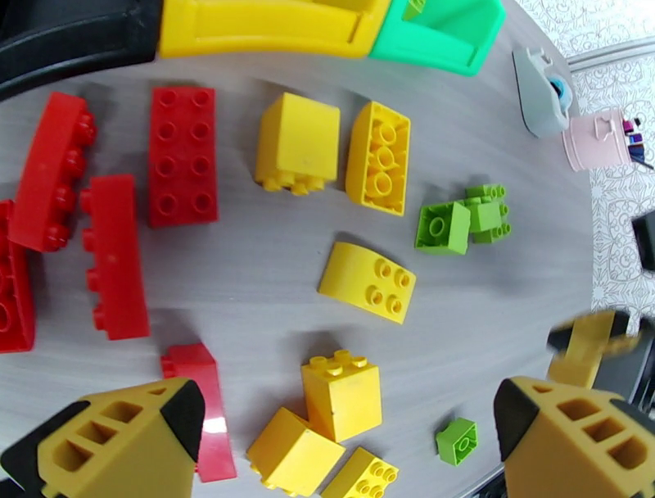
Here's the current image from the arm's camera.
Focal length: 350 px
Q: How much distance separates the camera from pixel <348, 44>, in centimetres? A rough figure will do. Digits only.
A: 17
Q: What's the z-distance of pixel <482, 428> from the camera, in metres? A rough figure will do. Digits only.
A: 0.29
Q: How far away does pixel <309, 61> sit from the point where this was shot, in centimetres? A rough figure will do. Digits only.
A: 20
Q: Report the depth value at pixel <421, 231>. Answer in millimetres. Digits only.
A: 242
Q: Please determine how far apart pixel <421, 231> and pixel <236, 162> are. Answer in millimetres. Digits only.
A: 137
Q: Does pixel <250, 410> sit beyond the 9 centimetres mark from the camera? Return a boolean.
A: true
